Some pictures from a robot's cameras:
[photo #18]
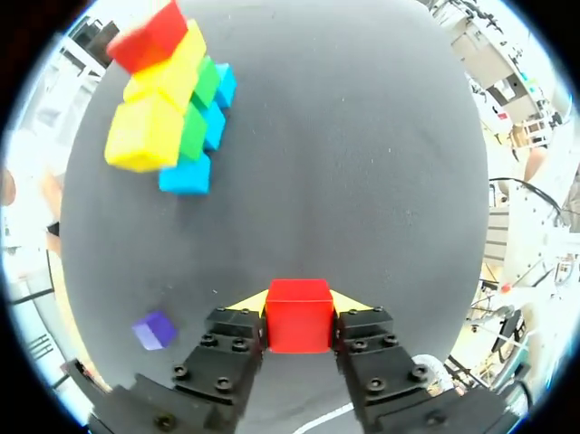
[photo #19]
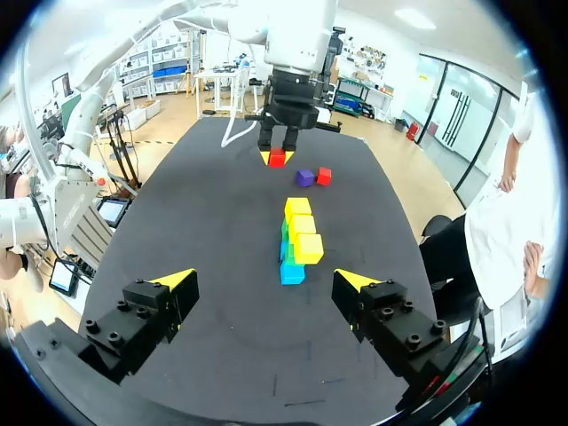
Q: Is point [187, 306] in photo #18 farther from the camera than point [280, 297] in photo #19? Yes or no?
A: No.
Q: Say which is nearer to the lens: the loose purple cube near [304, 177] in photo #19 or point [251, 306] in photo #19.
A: Point [251, 306] in photo #19.
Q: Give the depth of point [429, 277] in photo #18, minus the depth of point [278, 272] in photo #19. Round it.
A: -13 centimeters.
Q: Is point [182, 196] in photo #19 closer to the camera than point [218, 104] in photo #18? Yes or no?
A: No.
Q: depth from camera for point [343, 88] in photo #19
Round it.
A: 325 centimeters.
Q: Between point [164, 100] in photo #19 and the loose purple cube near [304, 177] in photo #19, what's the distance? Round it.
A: 412 centimeters.
